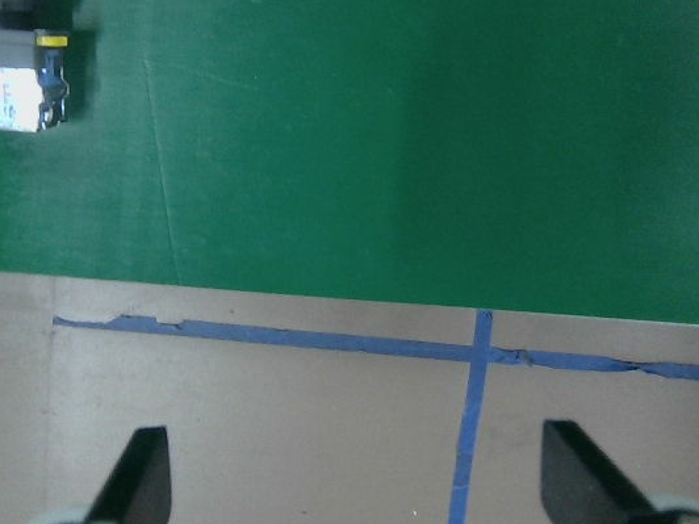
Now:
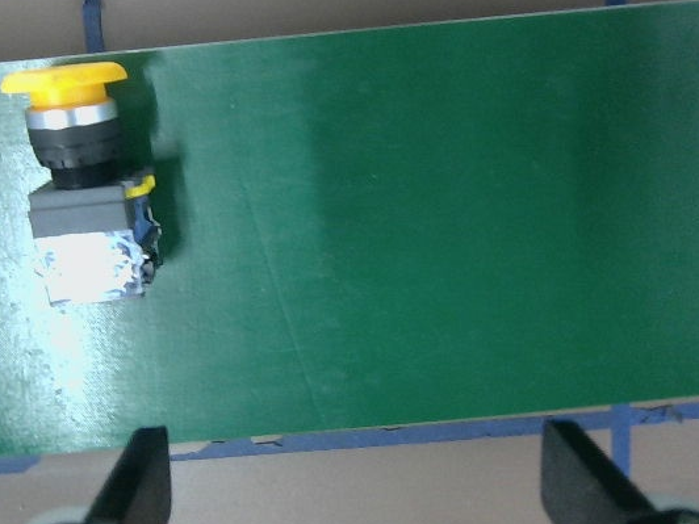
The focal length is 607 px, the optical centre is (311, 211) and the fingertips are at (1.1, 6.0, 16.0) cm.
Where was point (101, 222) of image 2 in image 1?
[12, 60]
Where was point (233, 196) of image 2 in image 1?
[134, 72]
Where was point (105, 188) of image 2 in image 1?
[21, 32]
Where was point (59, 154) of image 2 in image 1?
out of view
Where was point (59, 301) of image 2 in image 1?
out of view
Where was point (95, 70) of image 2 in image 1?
out of view
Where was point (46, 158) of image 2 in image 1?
out of view
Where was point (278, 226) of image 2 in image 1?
[168, 105]
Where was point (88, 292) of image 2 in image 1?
out of view
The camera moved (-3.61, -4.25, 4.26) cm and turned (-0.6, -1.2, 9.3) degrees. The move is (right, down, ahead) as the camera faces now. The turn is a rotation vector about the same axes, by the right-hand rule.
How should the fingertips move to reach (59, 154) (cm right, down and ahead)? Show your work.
In image 1: out of view, so can't triangulate
Depth ≈ 20.4 cm
Right of the camera = (x - centre x) * depth / focal length = (59 - 311) * 20.4 / 607 = -8.5 cm
Down from the camera = (y - centre y) * depth / focal length = (154 - 211) * 20.4 / 607 = -1.9 cm
From the fingertips = (right, down, depth) - fingertips = (-8.5, -1.9, 20.4) - (1.1, 6.0, 16.0) = (-9.6, -7.9, 4.4) cm
Is that point where the fingertips would close? no
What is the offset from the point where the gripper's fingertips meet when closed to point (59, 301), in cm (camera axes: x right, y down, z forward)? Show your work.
In image 1: out of view, so can't triangulate
Depth ≈ 21.0 cm
Right of the camera = (x - centre x) * depth / focal length = (59 - 311) * 21.0 / 607 = -8.7 cm
Down from the camera = (y - centre y) * depth / focal length = (301 - 211) * 21.0 / 607 = 3.1 cm
From the fingertips = (right, down, depth) - fingertips = (-8.7, 3.1, 21.0) - (1.1, 6.0, 16.0) = (-9.8, -2.9, 5.0) cm
Is that point where the fingertips would close? no
